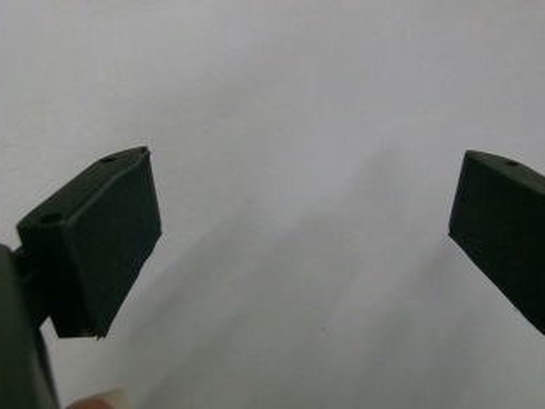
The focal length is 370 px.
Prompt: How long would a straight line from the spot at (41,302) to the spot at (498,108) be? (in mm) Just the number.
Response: 162

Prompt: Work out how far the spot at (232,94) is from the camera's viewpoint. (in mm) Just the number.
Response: 147

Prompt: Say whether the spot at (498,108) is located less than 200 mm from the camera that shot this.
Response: yep

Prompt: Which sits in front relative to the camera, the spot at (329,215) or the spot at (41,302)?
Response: spot at (41,302)

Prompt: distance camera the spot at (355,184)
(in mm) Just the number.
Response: 133

